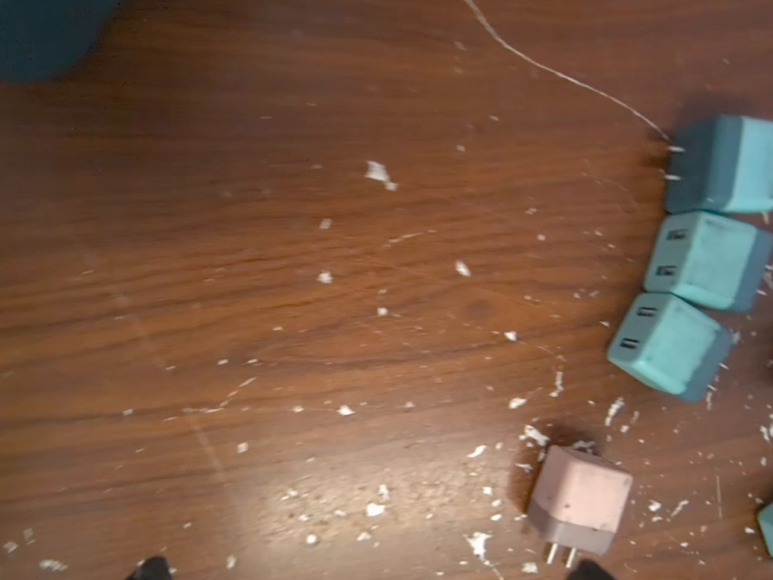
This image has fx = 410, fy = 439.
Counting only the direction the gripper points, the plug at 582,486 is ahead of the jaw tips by 3.8 inches.
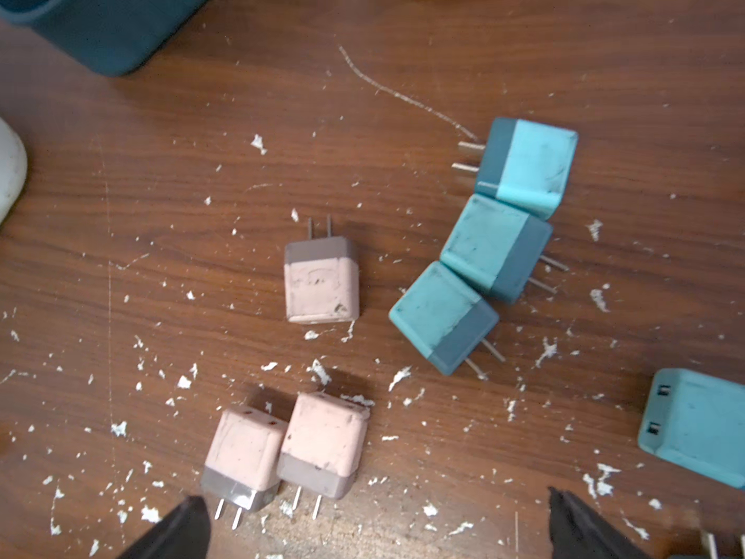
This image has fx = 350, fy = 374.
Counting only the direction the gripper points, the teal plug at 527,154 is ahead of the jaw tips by 5.6 inches.
